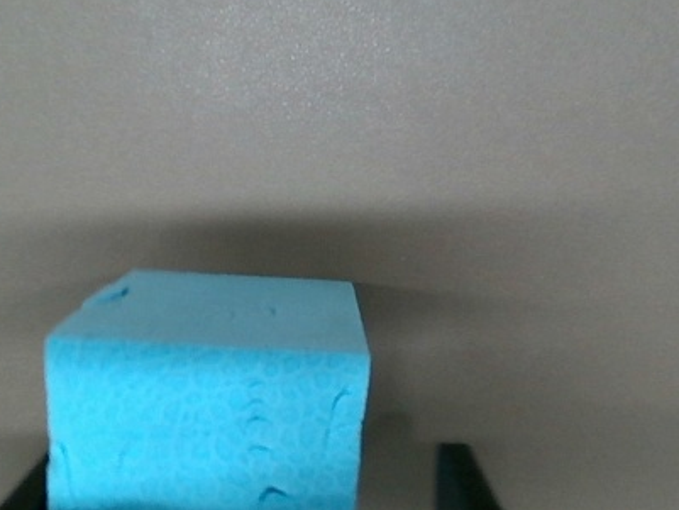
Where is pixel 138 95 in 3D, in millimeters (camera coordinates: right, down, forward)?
(-52, -41, 164)

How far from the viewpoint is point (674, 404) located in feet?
0.621

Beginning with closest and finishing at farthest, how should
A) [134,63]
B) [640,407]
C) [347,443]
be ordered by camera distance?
[347,443], [134,63], [640,407]

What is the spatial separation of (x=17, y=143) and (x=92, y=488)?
93 millimetres

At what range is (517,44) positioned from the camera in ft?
0.551

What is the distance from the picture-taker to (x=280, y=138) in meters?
0.168

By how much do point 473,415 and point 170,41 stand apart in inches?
5.08

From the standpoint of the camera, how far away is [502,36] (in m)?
0.167

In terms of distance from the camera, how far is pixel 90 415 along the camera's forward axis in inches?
4.60

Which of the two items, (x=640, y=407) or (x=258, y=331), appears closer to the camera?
(x=258, y=331)

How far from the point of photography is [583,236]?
179 mm

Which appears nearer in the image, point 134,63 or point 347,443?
point 347,443

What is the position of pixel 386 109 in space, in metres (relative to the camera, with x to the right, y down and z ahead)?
(0.012, -0.038, 0.169)

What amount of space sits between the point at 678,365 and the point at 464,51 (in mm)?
104

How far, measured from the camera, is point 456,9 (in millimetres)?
165

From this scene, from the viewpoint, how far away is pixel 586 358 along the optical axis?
185 mm

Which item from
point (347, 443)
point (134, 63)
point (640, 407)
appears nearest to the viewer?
point (347, 443)

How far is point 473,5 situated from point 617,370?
106 millimetres

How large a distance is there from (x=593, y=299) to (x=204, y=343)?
0.112m

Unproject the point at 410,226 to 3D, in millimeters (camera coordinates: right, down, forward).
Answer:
(19, -8, 175)

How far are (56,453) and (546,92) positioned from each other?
0.141 metres

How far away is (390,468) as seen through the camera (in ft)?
0.615

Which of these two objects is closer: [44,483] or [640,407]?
[44,483]
